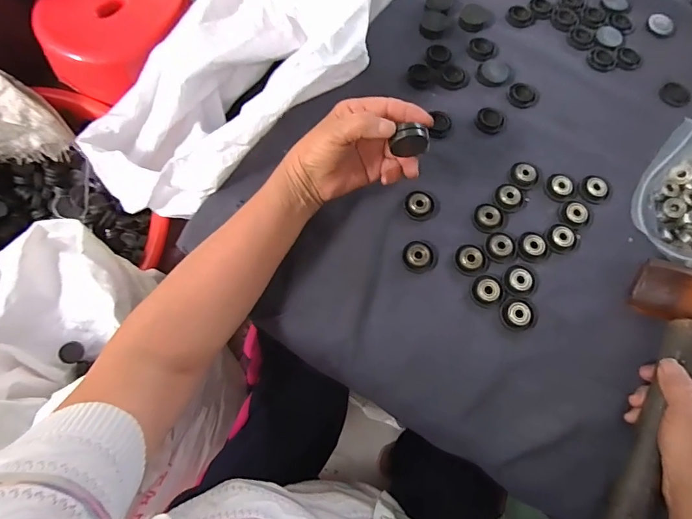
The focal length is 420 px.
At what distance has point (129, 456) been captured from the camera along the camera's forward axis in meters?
0.267

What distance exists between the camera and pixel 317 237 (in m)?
0.421

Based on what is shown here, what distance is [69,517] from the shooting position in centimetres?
21.4

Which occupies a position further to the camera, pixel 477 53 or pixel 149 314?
pixel 477 53

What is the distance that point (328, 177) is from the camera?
1.248 ft

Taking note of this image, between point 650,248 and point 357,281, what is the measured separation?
0.310m

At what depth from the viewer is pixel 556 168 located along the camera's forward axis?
46.7 cm

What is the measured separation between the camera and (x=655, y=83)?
1.725ft

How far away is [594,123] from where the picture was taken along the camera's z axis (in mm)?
496

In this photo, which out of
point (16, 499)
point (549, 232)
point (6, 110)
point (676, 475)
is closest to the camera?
point (16, 499)

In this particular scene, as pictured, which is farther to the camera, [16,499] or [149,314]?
[149,314]

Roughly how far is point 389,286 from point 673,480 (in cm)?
27.0

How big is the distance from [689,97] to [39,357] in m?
0.985

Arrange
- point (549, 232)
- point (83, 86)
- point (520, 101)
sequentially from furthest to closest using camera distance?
1. point (83, 86)
2. point (520, 101)
3. point (549, 232)

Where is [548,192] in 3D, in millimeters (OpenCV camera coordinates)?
(222, -73, 458)

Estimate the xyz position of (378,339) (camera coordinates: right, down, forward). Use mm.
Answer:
(31, 75, 394)

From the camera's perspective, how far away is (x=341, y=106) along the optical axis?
1.239 ft

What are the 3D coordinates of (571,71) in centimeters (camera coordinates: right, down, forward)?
(28.0, -23.4, 52.1)

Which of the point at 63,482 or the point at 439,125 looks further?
the point at 439,125

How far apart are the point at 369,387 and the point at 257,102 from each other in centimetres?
28.6

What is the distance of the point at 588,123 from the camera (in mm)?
495

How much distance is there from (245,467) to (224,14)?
1.875 feet

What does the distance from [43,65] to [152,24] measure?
0.287 metres
